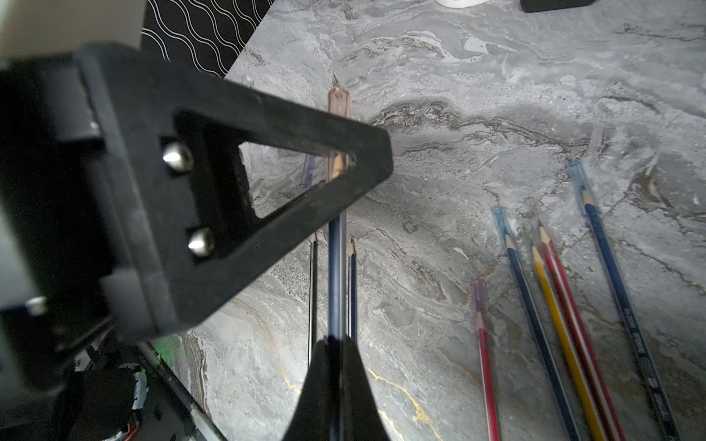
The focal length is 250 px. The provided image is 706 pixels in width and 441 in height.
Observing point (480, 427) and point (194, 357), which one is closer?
point (480, 427)

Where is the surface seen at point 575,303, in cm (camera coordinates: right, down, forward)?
(17.3, 6.0, 18.2)

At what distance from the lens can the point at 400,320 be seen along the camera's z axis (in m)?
0.219

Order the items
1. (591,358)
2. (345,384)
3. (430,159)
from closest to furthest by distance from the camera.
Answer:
1. (345,384)
2. (591,358)
3. (430,159)

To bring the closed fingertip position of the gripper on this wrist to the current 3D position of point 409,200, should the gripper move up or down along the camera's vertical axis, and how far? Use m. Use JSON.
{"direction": "up", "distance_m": 0.066}

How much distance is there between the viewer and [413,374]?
0.661ft

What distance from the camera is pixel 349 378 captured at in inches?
2.85

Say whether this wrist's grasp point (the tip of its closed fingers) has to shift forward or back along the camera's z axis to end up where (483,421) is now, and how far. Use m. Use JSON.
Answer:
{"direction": "forward", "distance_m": 0.080}

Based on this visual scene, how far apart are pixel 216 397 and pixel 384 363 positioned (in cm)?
18.4

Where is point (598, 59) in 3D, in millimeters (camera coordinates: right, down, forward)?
(253, -143, 243)

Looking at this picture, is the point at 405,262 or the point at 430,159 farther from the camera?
the point at 430,159

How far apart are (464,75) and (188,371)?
457 mm

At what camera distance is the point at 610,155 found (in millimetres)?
208

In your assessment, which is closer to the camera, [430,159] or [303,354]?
[303,354]

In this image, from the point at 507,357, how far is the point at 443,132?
208 mm

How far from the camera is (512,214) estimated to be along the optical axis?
0.219m

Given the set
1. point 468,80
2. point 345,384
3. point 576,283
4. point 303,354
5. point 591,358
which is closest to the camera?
point 345,384

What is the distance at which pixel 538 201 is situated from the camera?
215 mm

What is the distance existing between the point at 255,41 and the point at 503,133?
52.7cm

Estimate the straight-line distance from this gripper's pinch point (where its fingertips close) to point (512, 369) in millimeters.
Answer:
160

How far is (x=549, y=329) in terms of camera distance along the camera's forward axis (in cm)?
18.1

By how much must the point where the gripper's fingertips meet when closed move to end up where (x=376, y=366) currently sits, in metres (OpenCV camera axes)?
(0.030, 0.070, 0.118)

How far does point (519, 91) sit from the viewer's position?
0.856 ft

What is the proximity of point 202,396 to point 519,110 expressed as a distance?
43.6 cm

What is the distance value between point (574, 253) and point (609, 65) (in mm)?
184

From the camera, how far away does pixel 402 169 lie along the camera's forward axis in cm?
27.8

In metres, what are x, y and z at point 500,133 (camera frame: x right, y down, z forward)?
(0.162, -0.078, 0.251)
